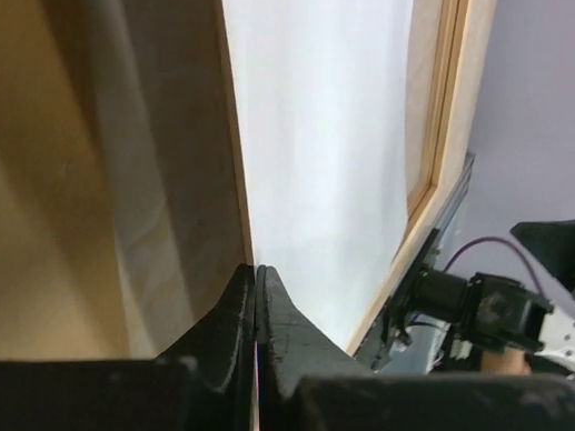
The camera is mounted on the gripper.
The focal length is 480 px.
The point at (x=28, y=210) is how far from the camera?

12.8 cm.

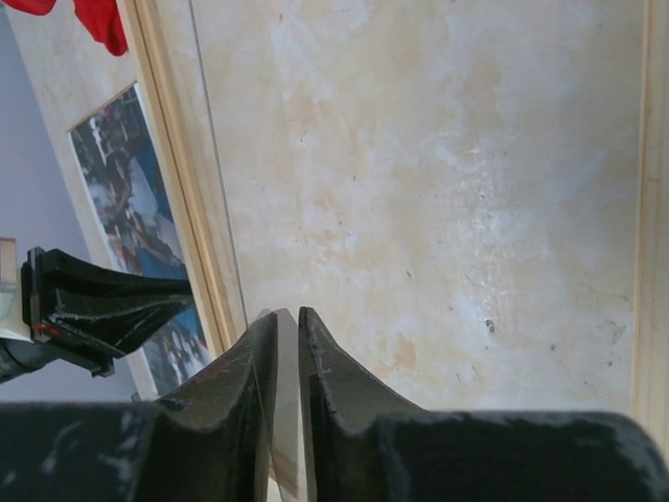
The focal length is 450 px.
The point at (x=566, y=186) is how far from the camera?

15.8 cm.

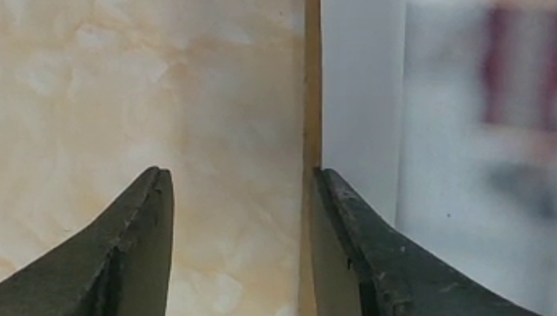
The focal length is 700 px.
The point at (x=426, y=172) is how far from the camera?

14.6 cm.

